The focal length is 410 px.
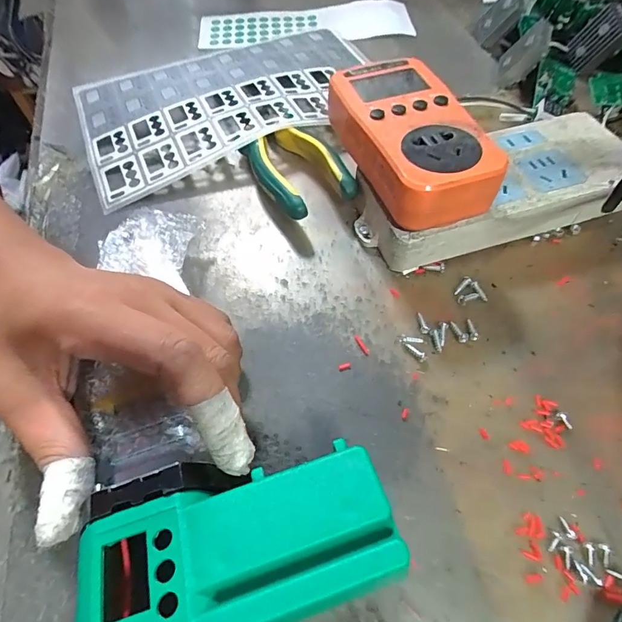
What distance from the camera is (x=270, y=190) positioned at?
10.93 inches

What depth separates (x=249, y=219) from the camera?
28.8 centimetres

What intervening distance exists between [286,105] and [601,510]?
328 millimetres

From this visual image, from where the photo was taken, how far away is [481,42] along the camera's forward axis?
397 mm

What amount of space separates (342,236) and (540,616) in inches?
8.71

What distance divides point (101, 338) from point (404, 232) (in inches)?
6.50

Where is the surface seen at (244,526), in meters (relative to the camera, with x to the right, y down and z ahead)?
(-0.023, 0.076, 0.145)

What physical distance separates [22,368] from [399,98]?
9.40 inches

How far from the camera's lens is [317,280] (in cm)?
25.9

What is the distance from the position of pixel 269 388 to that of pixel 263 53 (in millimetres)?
336

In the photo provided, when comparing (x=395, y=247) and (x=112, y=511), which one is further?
(x=395, y=247)

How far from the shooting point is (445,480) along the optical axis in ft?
0.652

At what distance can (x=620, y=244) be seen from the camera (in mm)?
271

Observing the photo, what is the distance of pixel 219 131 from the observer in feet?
1.028

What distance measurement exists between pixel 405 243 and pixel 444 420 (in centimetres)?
9.9

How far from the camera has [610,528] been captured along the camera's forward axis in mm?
189

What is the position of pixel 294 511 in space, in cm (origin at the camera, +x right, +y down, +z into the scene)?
(-0.6, 7.2, 14.7)

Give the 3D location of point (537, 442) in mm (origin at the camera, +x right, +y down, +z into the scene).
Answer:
(114, 66, 207)

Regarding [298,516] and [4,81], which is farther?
[4,81]

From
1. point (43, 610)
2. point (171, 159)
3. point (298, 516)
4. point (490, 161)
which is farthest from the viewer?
point (171, 159)

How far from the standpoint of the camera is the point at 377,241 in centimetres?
26.7

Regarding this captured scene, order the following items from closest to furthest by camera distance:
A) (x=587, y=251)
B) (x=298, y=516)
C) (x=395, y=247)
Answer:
(x=298, y=516) < (x=395, y=247) < (x=587, y=251)
